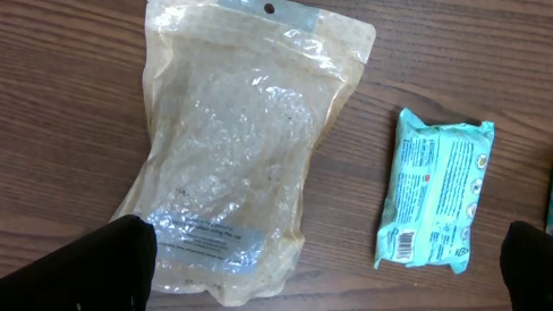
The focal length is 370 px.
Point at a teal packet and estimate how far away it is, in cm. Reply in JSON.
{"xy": [442, 151], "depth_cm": 27.5}
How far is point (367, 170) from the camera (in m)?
0.298
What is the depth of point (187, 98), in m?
0.240
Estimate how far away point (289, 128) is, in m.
0.254
